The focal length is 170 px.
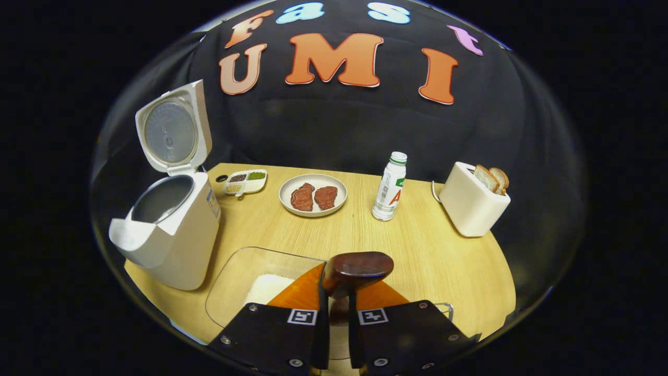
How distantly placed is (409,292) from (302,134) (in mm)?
703

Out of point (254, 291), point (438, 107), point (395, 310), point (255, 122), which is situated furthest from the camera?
point (255, 122)

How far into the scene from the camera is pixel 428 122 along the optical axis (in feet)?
1.761

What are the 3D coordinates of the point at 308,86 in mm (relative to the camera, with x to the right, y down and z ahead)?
(-104, -459, 520)

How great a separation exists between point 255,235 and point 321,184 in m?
0.291

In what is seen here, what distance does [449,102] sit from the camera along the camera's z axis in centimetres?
45.9

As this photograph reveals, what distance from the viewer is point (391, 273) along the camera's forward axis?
28.3cm

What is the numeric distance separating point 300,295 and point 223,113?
3.014 ft

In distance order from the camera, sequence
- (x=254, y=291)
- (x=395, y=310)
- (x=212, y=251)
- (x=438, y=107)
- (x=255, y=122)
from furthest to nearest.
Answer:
(x=255, y=122)
(x=438, y=107)
(x=212, y=251)
(x=254, y=291)
(x=395, y=310)

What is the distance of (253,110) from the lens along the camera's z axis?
0.603 metres

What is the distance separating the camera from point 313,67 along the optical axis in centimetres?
46.6

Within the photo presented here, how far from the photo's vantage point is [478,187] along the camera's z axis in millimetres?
302

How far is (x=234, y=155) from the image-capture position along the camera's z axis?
0.772 metres

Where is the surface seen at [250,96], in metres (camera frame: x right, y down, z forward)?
(-0.378, -0.478, 0.555)

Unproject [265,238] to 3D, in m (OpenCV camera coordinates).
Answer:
(-0.163, 0.124, 0.354)

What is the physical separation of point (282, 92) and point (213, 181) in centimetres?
51.6

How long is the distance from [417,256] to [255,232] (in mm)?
385

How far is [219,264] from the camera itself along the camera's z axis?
0.265m

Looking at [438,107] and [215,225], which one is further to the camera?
[438,107]

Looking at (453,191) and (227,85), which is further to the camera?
(227,85)

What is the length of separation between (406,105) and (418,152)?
9.06 inches

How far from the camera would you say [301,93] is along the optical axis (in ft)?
1.777

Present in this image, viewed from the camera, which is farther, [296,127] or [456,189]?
[296,127]
